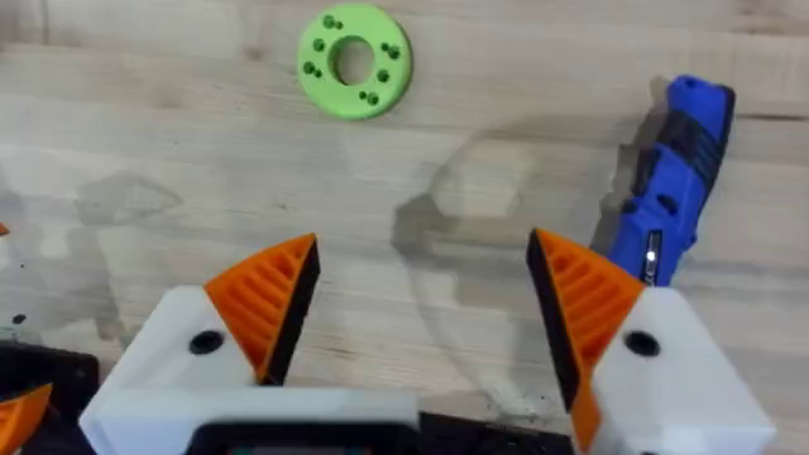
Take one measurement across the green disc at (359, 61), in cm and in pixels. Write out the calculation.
Actual size ≈ 9.0 cm
Opposite edges: (297, 61), (411, 61)
Size in the image = 411 - 297 = 114 px
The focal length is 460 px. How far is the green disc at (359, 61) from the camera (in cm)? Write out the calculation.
Distance = focal length * actual size / size in the image = 460 * 9.0 / 114 = 36.3 cm
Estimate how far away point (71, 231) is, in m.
0.44
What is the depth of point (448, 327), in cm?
39.7
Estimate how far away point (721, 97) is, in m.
0.31
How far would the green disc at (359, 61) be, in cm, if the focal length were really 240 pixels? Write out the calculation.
Distance = focal length * actual size / size in the image = 240 * 9.0 / 114 = 18.9 cm
